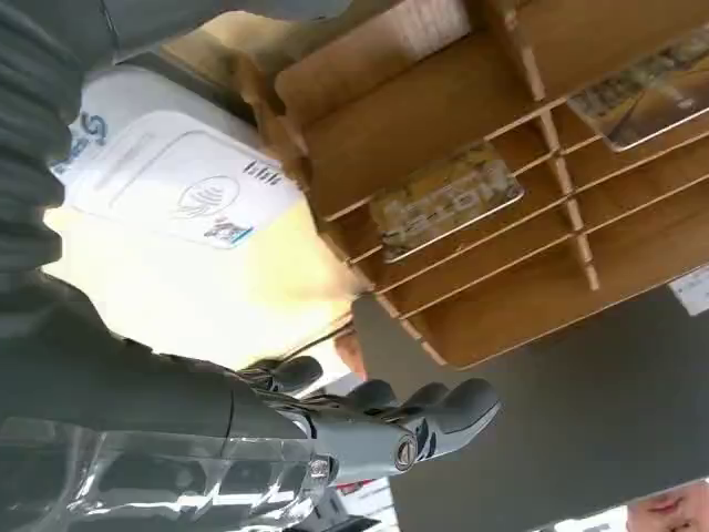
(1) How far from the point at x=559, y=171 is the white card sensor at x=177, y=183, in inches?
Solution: 6.9 in
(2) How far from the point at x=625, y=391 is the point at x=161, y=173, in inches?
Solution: 12.9 in
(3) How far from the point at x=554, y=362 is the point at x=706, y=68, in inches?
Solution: 10.0 in
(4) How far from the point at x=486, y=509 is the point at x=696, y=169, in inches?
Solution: 10.4 in
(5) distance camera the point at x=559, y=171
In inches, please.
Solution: 8.1 in
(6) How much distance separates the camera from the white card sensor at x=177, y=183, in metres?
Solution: 0.230 m
